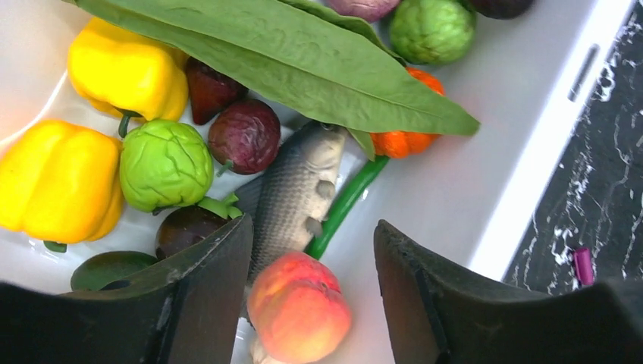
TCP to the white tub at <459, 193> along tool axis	52 millimetres
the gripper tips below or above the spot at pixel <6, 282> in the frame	above
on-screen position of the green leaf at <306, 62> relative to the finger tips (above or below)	above
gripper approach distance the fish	80 millimetres
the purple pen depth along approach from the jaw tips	91 millimetres
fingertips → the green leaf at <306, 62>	120 millimetres
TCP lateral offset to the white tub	right by 95 millimetres
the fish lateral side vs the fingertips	left
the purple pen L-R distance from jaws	right by 295 millimetres
